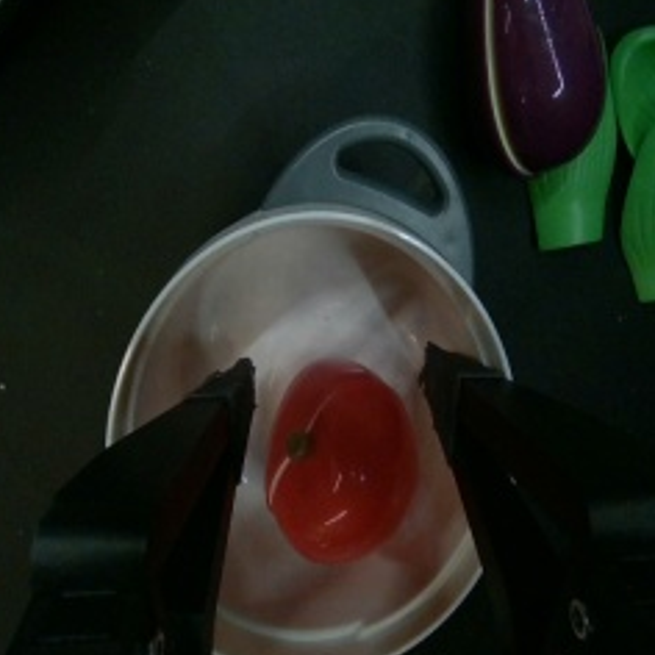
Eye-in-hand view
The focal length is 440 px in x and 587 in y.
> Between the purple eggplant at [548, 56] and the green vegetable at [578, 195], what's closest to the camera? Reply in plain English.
Of the two, the purple eggplant at [548, 56] and the green vegetable at [578, 195], the one nearest the camera is the purple eggplant.
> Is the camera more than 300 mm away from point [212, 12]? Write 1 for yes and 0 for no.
0
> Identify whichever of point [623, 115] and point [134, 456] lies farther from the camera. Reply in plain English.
Comparing point [134, 456] and point [623, 115], the more distant object is point [623, 115].
